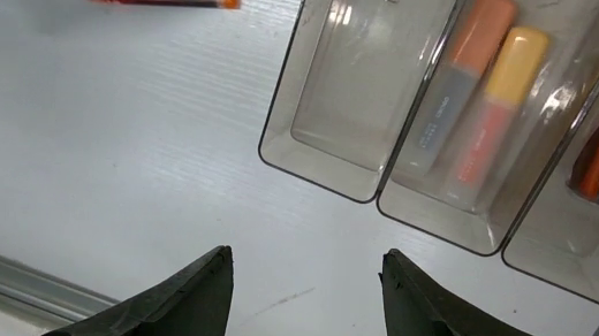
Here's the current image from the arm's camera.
How far is the marker located at <491, 17> from the end of the gripper fingers (centimetres)?
19.6 cm
